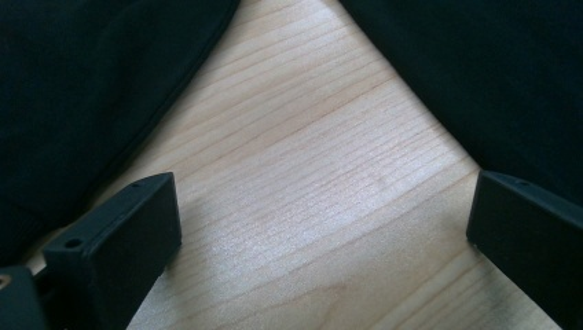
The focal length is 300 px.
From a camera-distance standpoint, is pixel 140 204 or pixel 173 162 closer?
pixel 140 204

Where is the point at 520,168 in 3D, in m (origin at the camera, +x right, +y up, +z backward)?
(0.079, -0.001, -0.103)

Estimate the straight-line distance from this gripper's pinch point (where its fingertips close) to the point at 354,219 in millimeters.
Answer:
21

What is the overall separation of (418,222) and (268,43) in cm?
9.8

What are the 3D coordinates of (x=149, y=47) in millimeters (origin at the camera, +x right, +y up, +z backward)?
(-61, 50, -126)

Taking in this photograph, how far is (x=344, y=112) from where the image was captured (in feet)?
0.389

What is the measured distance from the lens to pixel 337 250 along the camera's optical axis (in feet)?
0.311

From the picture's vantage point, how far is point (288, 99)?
12.2 centimetres

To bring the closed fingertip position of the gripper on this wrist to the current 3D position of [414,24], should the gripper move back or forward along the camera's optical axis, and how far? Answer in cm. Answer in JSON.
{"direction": "forward", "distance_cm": 2.1}

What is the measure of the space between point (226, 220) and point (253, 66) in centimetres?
6.9

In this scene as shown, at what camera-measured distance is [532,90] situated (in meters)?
0.117

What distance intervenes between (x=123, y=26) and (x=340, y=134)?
0.345 feet

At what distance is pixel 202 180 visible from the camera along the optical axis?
10.7cm

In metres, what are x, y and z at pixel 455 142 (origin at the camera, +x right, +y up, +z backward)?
(0.062, 0.009, -0.112)

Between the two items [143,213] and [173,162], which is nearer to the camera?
[143,213]

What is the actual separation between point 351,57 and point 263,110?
47 mm

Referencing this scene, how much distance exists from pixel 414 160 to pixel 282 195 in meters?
0.050

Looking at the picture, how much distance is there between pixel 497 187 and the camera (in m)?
0.075

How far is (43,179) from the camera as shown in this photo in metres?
0.100

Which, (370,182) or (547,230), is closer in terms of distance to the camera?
(547,230)

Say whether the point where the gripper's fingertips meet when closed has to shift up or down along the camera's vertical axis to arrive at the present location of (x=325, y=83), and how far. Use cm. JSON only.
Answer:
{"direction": "up", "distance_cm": 4.2}

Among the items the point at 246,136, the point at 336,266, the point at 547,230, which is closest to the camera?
the point at 547,230

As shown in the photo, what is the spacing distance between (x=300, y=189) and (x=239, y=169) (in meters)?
0.023

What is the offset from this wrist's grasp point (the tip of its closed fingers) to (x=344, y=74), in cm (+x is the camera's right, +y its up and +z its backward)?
(1.3, 4.6, -1.3)

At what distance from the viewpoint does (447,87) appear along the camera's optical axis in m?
0.120

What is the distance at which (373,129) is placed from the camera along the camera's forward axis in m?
0.115

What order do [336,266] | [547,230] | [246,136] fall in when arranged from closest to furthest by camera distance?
[547,230], [336,266], [246,136]
